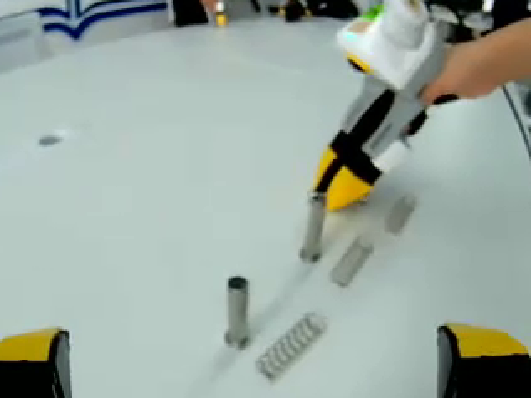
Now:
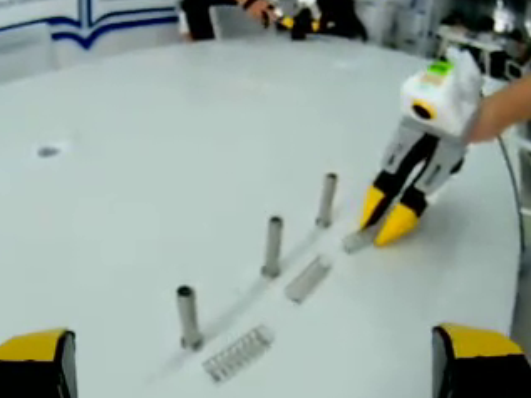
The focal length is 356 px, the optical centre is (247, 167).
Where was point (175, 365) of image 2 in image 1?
[222, 363]
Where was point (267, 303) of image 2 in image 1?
[312, 290]
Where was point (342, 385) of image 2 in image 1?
[403, 370]
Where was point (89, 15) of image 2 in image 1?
[77, 6]
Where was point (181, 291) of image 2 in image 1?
[232, 283]
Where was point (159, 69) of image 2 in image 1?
[157, 53]
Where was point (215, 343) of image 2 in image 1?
[264, 337]
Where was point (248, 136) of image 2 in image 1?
[261, 115]
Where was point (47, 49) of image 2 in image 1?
[37, 40]
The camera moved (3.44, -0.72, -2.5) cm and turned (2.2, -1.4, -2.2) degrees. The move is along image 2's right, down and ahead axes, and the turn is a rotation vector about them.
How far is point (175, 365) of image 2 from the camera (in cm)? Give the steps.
Match in image 1: (222, 363)
Lens distortion: too large to triangulate
Depth by eye ≈ 21.2 cm
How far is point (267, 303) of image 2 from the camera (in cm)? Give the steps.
Match in image 1: (312, 290)
Lens distortion: too large to triangulate
Depth by eye ≈ 26.8 cm
